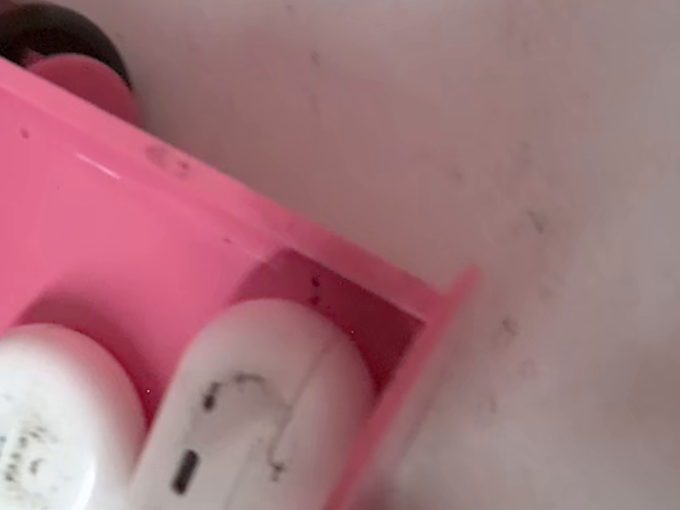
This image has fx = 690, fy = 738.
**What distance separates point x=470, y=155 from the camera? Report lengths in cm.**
That's 16.4 centimetres.

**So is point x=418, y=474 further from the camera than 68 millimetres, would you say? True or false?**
True

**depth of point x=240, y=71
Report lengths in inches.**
Point x=240, y=71 sits about 8.1 inches away.

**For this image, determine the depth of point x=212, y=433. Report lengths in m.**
Roughly 0.118 metres.

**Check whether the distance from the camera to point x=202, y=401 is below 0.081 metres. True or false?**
False

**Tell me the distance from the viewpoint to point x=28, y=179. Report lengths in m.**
Somewhere near 0.152 metres.

